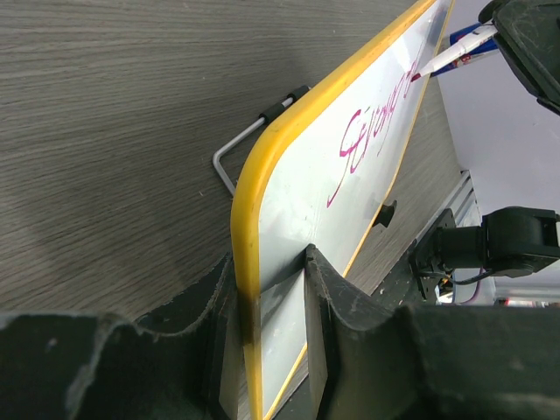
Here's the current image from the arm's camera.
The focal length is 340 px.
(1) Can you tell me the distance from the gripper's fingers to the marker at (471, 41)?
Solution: The fingertips are 7.5 in from the marker at (471, 41).
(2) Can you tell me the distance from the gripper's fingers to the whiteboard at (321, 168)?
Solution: The fingertips are 1.9 in from the whiteboard at (321, 168).
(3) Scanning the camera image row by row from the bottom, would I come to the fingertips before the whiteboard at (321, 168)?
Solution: Yes.
